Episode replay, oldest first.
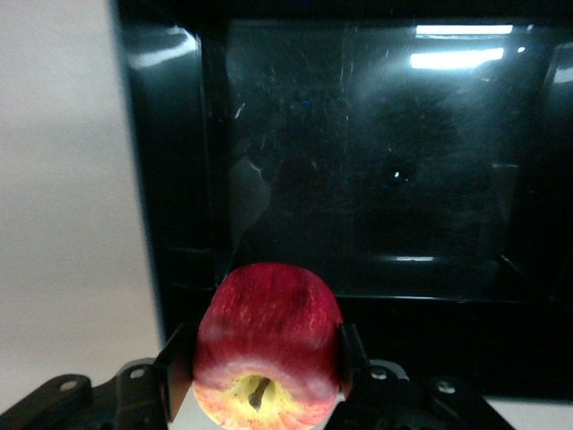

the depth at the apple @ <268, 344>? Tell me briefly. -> 0.127 m.
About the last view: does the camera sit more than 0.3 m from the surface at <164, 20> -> No
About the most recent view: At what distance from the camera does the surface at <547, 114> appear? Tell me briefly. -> Maybe 0.247 m.
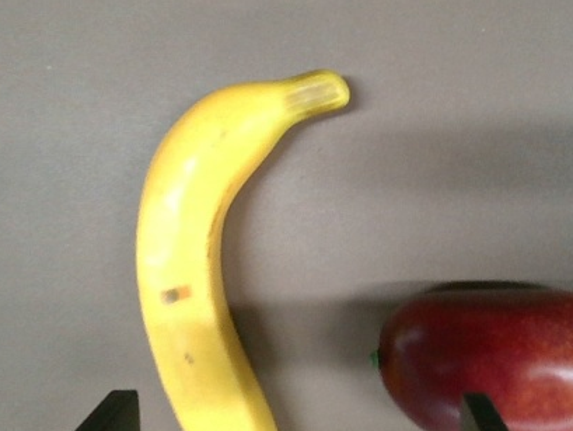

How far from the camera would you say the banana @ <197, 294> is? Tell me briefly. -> The camera is 0.227 m from the banana @ <197, 294>.
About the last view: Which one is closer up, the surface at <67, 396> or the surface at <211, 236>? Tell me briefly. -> The surface at <211, 236> is nearer the lens.
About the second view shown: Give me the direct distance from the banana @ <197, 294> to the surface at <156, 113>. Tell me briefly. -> I get 0.089 m.
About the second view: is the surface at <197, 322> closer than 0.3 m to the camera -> Yes
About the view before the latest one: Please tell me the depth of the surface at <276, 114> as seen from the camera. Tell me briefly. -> That's 0.262 m.
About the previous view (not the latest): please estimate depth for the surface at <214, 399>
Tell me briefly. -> 0.137 m from the camera.
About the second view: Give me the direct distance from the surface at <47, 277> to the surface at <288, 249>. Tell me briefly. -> They're about 0.120 m apart.
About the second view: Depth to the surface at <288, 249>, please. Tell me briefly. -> About 0.252 m.
